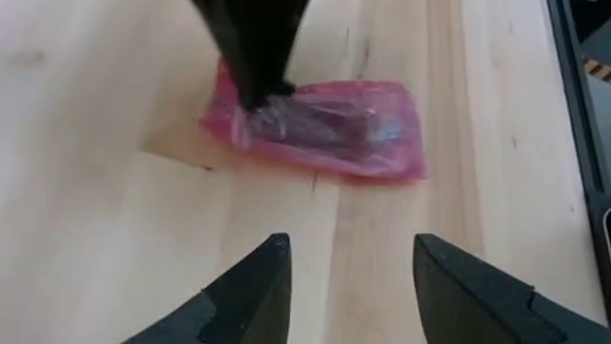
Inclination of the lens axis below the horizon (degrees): 59
